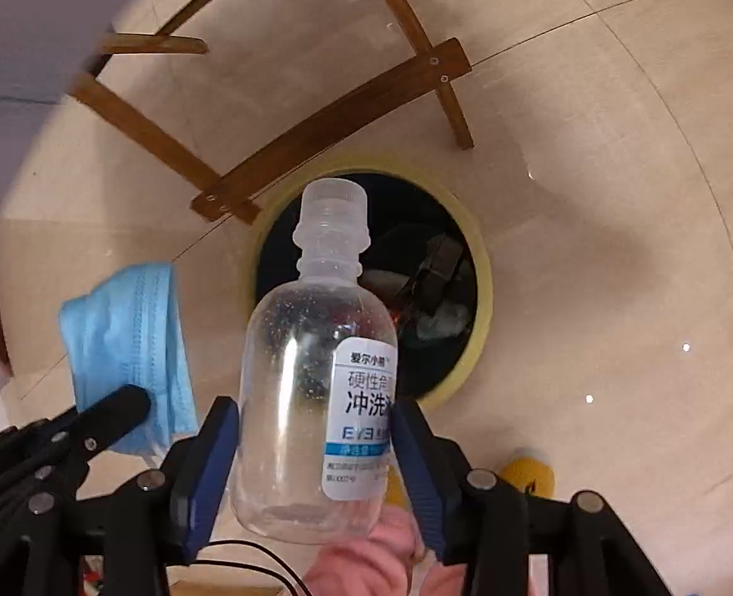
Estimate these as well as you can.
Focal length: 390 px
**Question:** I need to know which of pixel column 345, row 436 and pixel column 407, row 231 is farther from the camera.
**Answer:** pixel column 407, row 231

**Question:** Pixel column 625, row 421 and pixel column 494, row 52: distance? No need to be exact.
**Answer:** 574 millimetres

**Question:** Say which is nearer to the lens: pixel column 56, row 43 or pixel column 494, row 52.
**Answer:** pixel column 56, row 43

